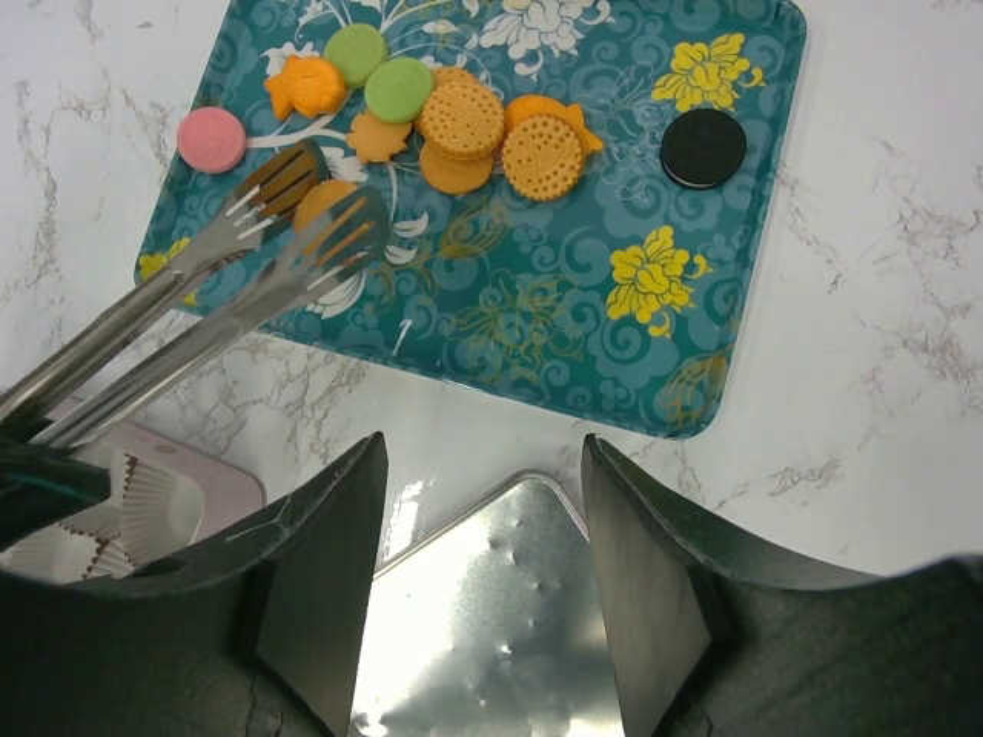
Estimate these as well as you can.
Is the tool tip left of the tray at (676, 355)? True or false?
True
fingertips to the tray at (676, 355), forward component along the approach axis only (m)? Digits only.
0.140
